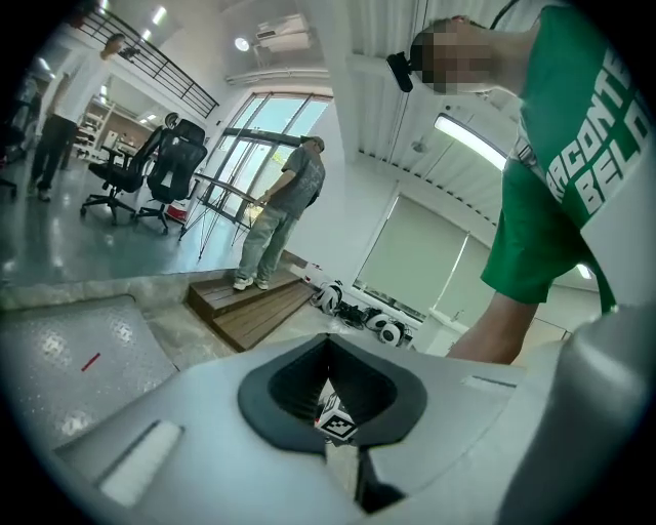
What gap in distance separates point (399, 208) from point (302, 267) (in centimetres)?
227.1

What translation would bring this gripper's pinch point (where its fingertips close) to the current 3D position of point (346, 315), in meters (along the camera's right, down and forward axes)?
(0.313, 0.871, 2.409)

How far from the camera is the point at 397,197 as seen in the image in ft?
9.057

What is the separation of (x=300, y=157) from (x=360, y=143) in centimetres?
187.2

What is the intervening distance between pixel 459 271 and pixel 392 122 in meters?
3.054

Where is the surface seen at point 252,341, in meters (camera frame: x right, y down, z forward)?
(-0.569, 0.618, 1.029)

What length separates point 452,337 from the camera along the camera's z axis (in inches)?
68.46

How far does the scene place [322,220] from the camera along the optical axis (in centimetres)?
301.8

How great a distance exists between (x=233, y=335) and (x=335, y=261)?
2267mm

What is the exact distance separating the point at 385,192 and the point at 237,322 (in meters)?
3.092

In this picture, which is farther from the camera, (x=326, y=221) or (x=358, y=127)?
(x=326, y=221)

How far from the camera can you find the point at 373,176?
9.158 ft

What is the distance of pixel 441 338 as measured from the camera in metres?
1.765

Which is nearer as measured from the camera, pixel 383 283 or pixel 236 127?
pixel 383 283

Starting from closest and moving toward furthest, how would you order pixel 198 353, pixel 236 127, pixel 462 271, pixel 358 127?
pixel 198 353, pixel 358 127, pixel 462 271, pixel 236 127

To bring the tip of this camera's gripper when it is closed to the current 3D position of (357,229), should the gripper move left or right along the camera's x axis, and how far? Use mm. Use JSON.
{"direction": "right", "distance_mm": 553}

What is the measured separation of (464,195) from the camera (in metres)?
2.170

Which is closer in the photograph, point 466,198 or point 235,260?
point 235,260

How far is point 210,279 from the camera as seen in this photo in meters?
1.248

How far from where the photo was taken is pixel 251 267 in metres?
1.410

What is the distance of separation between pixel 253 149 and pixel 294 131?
1283 mm

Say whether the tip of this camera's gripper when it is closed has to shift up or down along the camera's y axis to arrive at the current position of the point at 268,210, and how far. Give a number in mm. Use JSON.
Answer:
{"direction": "up", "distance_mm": 525}

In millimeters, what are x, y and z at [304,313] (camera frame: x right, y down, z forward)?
(-323, 742, 2102)

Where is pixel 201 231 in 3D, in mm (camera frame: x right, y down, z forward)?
(-1911, -444, 1947)

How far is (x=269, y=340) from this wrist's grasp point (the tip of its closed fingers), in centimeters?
142.4

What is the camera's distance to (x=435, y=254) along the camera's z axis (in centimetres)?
280.3

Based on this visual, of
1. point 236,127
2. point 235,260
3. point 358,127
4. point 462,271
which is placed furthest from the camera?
point 236,127
